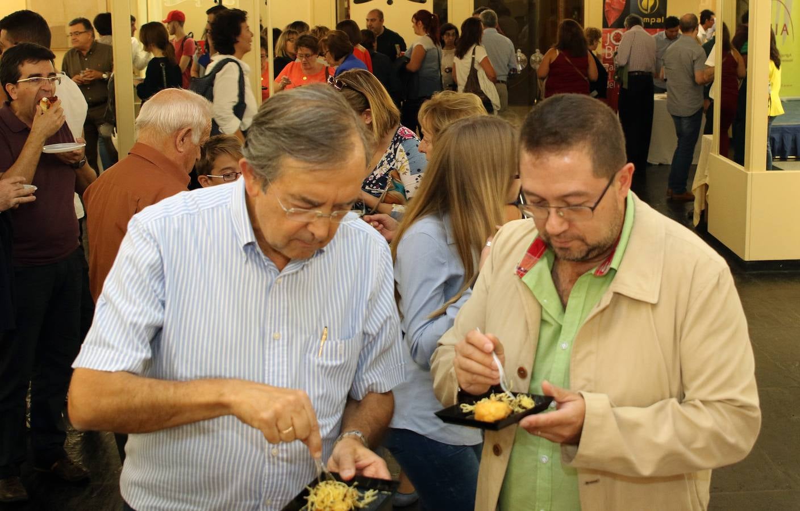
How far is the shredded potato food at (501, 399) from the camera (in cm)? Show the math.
Edges: (459, 404), (535, 402)
Real size: about 16.2 cm
Size in pixels = sqrt((535 - 459)^2 + (404 - 402)^2) = 76 px
Focal length: about 860 px
Depth = focal length * real size / size in pixels = 860 * 16.2 / 76 = 183.3 cm
